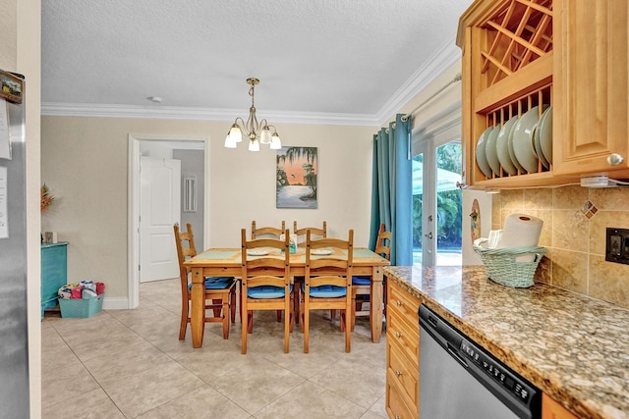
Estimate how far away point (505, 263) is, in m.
1.330
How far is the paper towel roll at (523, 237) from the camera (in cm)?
132.3
